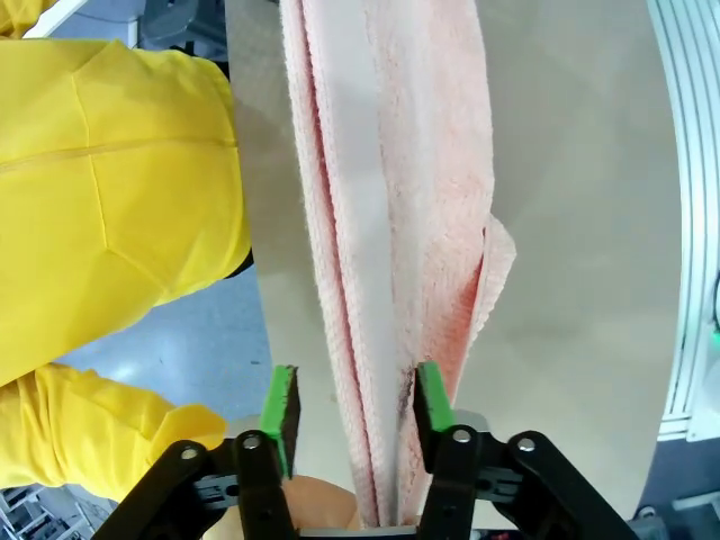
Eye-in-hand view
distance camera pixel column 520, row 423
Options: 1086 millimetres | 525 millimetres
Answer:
525 millimetres
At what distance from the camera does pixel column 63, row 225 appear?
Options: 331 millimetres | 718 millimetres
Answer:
331 millimetres
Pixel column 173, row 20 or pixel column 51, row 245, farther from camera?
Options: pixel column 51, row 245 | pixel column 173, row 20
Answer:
pixel column 173, row 20
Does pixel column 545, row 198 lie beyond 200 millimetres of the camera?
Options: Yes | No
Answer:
Yes
